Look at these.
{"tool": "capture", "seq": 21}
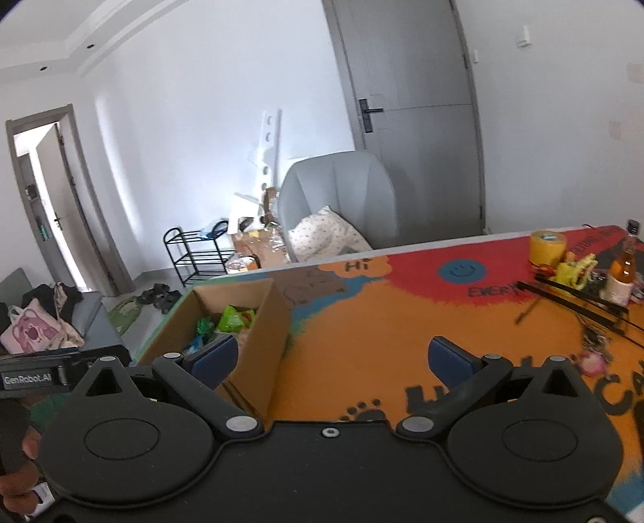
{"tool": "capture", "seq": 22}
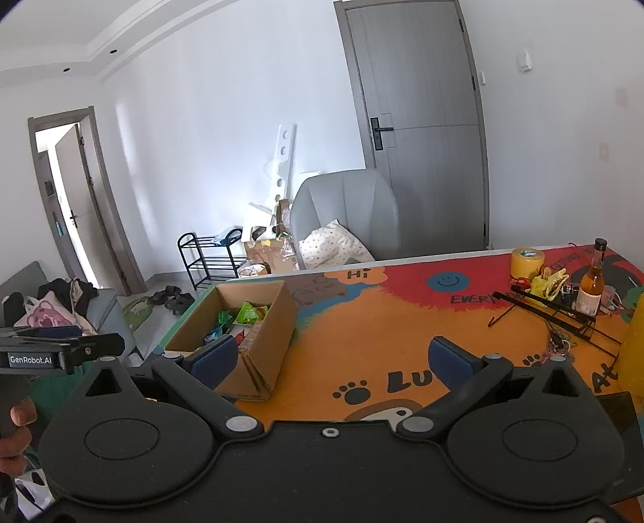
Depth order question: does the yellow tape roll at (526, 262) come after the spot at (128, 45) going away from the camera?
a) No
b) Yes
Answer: a) No
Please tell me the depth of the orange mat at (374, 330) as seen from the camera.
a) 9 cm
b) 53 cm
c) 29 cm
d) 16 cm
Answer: b) 53 cm
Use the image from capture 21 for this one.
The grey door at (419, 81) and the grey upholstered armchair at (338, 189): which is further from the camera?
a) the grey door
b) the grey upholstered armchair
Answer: a) the grey door
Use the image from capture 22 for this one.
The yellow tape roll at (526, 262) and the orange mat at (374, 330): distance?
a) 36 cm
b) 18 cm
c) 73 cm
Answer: a) 36 cm
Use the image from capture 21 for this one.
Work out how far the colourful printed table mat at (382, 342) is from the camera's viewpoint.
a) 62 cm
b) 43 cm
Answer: b) 43 cm
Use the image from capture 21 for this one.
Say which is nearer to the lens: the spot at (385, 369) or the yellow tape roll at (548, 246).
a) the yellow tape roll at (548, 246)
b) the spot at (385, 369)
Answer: b) the spot at (385, 369)
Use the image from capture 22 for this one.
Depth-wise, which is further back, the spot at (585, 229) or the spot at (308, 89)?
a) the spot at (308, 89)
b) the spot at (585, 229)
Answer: a) the spot at (308, 89)
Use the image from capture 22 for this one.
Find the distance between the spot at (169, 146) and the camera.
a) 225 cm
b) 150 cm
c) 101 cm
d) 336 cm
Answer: a) 225 cm
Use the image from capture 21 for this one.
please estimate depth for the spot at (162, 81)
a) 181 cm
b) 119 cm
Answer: a) 181 cm
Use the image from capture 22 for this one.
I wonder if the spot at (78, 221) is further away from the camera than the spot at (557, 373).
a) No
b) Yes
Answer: b) Yes
